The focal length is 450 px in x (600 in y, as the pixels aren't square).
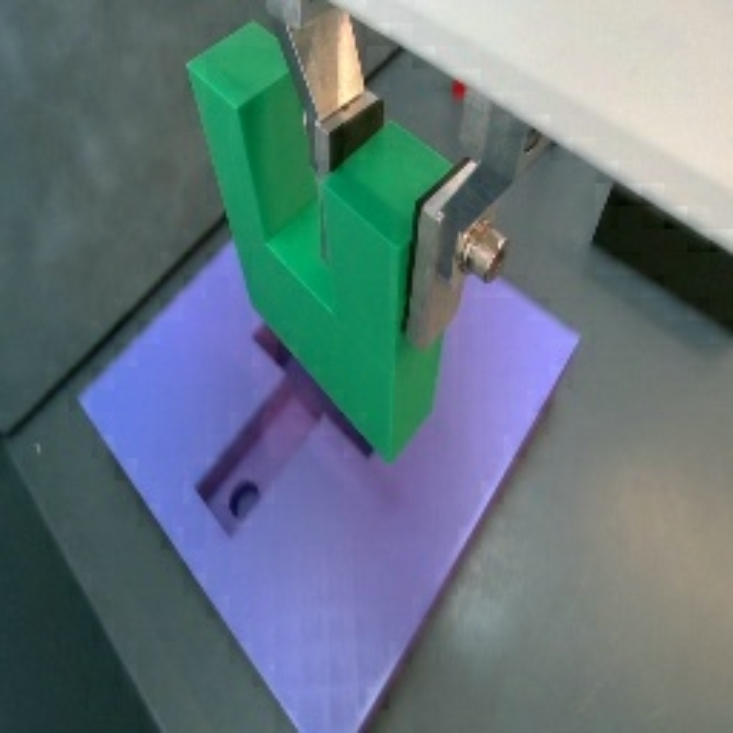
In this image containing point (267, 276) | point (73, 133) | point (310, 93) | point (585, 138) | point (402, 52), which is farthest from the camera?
point (402, 52)

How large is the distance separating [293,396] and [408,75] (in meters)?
0.336

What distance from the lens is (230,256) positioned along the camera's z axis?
0.330 meters

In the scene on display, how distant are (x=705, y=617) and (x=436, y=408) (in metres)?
0.181

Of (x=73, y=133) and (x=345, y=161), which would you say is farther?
(x=73, y=133)

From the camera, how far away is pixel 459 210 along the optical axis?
10.9 cm

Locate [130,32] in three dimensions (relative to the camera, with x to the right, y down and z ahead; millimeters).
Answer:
(-190, -211, 370)

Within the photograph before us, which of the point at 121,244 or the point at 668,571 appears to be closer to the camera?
the point at 668,571

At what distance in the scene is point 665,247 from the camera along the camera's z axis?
336 millimetres

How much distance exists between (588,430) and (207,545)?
255 millimetres

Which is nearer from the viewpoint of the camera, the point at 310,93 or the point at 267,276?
the point at 310,93

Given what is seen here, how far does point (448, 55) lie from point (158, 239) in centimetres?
37.0

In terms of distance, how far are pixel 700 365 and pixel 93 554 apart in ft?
1.449

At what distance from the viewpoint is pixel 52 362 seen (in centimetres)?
35.3

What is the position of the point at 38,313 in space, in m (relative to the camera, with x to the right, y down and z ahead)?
(-0.249, -0.033, 0.346)

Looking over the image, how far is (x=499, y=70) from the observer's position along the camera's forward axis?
69 millimetres

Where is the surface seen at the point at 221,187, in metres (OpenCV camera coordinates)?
(-0.058, -0.058, 0.190)

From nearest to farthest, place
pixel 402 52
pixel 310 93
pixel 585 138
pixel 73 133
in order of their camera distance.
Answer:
pixel 585 138 → pixel 310 93 → pixel 73 133 → pixel 402 52

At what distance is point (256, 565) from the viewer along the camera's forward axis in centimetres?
23.8

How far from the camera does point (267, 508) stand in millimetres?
250

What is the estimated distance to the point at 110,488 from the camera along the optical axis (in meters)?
0.321

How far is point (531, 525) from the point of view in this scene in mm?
288

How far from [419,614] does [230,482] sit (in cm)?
13.0
